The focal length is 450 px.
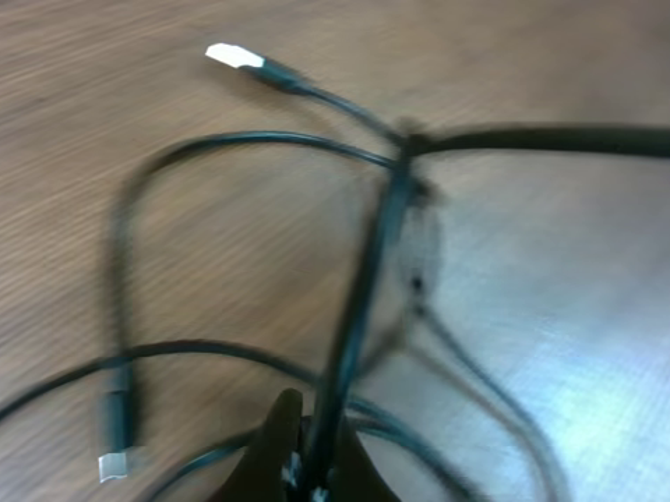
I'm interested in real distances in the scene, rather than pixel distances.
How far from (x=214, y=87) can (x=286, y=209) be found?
57 millimetres

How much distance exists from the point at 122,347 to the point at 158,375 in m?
0.014

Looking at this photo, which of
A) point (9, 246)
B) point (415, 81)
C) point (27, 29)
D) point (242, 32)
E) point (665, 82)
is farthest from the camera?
point (665, 82)

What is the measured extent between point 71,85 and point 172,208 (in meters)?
0.056

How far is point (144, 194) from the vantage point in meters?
0.150

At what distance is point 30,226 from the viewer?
13.3cm

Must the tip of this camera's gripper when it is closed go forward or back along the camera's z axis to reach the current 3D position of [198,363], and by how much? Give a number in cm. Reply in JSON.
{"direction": "forward", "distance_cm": 4.6}

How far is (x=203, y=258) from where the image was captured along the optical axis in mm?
151

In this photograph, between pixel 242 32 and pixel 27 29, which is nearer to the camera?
pixel 27 29

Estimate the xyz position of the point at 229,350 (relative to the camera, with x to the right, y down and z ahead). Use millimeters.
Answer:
(-34, 32, 146)

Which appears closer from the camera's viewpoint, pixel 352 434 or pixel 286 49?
pixel 352 434

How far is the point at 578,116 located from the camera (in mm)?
261

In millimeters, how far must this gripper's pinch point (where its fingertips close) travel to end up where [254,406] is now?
55

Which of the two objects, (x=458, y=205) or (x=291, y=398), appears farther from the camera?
(x=458, y=205)

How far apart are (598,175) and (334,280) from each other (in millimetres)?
173

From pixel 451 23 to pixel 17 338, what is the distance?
243 millimetres

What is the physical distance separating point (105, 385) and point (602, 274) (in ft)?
0.731

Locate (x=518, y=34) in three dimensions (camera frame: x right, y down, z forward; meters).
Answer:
(0.105, -0.125, 0.264)

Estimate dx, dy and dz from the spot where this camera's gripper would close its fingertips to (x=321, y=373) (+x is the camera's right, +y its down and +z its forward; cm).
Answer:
(0.1, 0.8, 6.1)

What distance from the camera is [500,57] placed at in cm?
25.1

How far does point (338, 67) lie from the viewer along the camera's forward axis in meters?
0.202

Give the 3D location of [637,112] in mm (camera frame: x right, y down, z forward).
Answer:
(186, -86, 286)

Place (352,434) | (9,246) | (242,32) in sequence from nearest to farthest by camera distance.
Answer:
(352,434) < (9,246) < (242,32)

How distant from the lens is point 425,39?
0.758 ft

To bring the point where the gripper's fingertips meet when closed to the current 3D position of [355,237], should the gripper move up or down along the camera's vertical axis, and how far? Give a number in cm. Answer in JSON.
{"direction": "up", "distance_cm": 3.9}

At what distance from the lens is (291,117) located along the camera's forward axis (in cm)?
18.4

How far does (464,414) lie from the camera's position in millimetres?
172
